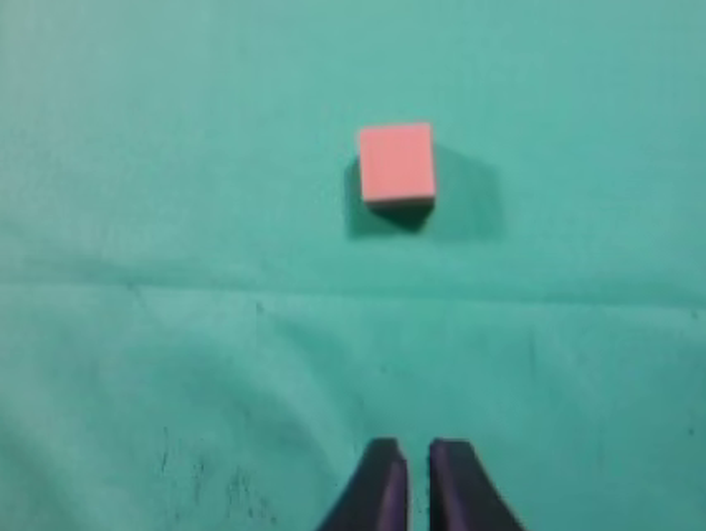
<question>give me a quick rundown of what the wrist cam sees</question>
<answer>A small pinkish-red cube sits on a wrinkled green cloth, with shadows around it. Two dark gripper fingertips show at the bottom edge, and the cloth has a crease running across it and some dark marks near the lower left.</answer>
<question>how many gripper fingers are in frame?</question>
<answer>Two gripper fingers are visible.</answer>
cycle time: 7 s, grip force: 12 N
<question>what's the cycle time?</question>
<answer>7 s</answer>
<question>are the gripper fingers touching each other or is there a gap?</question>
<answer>There is a narrow gap between the fingertips.</answer>
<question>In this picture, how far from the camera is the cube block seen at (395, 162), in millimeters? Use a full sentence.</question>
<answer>In this image, the depth of the cube block seen at (395, 162) is roughly 338 millimetres.</answer>
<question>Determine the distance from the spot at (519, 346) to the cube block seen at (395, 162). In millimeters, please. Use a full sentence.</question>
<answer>Between the spot at (519, 346) and the cube block seen at (395, 162), the distance is 98 millimetres.</answer>
